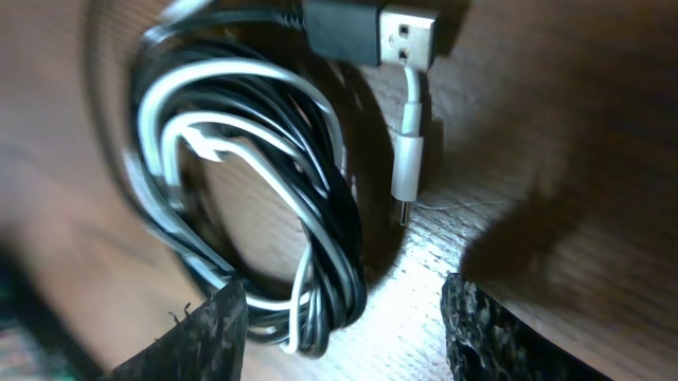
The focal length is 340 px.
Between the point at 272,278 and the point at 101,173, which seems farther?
the point at 101,173

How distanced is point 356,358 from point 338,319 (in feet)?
0.138

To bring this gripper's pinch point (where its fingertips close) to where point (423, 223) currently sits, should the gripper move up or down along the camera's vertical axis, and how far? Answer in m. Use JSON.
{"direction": "up", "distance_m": 0.025}

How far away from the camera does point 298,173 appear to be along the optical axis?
9.4 cm

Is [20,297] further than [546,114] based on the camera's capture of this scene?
Yes

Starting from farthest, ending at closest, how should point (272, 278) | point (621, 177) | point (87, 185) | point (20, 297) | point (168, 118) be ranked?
1. point (20, 297)
2. point (87, 185)
3. point (272, 278)
4. point (168, 118)
5. point (621, 177)

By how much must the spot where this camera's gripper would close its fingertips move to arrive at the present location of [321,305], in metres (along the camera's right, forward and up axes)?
(-0.004, 0.004, 0.001)

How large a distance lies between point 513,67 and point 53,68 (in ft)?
0.728

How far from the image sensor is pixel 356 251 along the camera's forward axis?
97mm

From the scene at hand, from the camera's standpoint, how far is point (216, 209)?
148 millimetres

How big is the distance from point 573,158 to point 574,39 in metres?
0.024

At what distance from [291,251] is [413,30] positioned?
8.8 centimetres

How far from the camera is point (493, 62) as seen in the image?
0.249ft

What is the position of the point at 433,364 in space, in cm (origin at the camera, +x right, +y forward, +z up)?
(3.2, 11.3, -5.8)

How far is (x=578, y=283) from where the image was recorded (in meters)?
0.082

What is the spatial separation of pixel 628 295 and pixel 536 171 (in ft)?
0.113

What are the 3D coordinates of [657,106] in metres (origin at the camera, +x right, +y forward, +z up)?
(0.061, 0.064, 0.016)

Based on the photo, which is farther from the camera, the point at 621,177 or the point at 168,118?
the point at 168,118

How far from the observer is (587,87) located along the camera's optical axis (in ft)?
0.226

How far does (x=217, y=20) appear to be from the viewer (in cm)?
10.7

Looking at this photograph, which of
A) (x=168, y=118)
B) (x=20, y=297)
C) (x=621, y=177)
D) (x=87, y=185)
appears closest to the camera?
(x=621, y=177)

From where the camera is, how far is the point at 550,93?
0.072 meters

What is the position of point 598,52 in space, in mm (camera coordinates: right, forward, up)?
(51, 66, 27)

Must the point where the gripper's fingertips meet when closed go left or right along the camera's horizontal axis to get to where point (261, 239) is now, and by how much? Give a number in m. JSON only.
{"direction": "left", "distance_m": 0.030}

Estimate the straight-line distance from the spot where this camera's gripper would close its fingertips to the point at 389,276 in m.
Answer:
0.024

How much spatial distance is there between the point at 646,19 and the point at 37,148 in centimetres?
30.9

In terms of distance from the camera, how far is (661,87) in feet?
0.208
